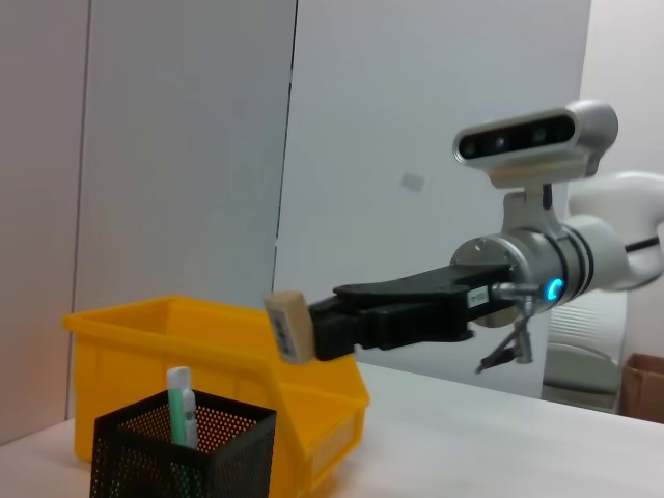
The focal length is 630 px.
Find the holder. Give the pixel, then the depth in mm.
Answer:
[183,457], 303 mm

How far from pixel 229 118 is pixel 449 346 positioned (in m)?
0.42

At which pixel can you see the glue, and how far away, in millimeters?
(177, 406), 358 millimeters

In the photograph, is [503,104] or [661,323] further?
[661,323]

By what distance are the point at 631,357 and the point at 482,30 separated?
6.726ft

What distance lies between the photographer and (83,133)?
22.40 inches

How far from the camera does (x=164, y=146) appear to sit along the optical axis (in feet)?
2.22

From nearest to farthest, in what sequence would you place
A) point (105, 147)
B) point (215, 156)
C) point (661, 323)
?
point (105, 147) < point (215, 156) < point (661, 323)

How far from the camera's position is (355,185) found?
0.91 m

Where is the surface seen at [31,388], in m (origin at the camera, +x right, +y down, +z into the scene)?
(-0.252, 0.117, 0.548)

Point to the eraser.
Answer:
(291,326)

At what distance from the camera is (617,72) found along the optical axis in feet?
7.65

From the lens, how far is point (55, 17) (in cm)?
52.5

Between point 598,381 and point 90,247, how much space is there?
219.2 centimetres

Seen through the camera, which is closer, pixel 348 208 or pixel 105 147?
pixel 105 147

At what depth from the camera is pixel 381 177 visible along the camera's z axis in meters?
0.89

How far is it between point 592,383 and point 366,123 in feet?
6.03

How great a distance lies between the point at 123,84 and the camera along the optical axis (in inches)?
24.01

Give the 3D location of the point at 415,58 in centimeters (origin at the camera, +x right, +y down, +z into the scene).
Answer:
(12.3, -26.4, 86.6)

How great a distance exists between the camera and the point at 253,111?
2.768ft
